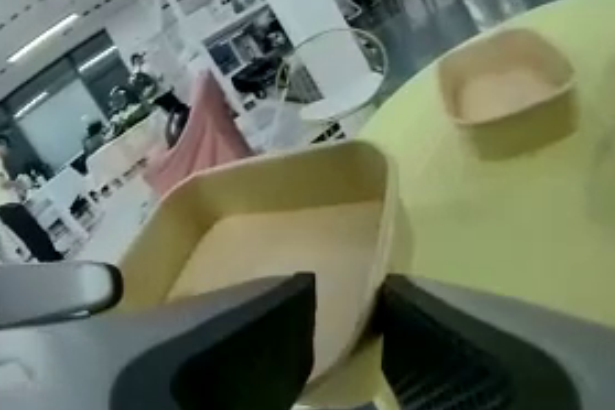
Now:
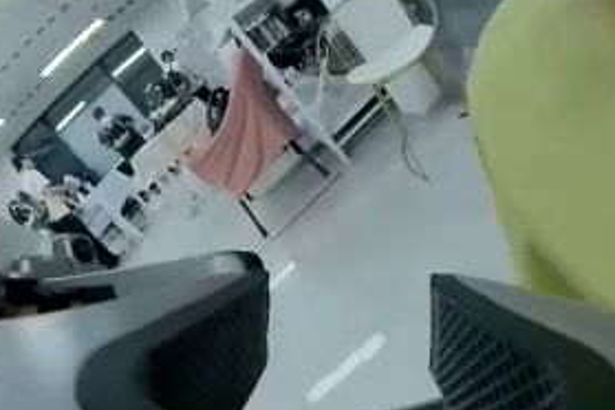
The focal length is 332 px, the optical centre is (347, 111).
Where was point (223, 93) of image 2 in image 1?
[184, 110]
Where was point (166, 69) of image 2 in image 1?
[134, 71]
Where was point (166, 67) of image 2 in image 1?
[134, 69]
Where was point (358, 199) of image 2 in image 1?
hidden
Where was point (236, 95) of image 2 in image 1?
[196, 114]
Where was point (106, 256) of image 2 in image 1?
[50, 252]
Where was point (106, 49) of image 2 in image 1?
[77, 44]
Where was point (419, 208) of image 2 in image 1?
hidden
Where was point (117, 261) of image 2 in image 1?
[60, 258]
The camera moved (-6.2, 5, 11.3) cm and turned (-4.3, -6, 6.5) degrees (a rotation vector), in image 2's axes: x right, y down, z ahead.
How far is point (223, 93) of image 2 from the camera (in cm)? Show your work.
In image 1: (184, 110)
Lens distortion: too large to triangulate
Depth ≈ 188.3 cm
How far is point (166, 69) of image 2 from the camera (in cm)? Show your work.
In image 1: (134, 71)
Lens distortion: too large to triangulate
Depth ≈ 444.6 cm
